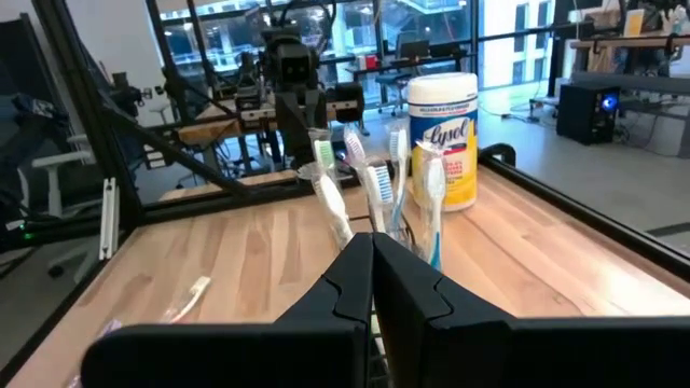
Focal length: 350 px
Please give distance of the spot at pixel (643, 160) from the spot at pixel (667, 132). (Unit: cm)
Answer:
Looks like 34.9 cm.
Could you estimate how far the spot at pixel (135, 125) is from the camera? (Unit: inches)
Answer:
It's about 24.5 in away.
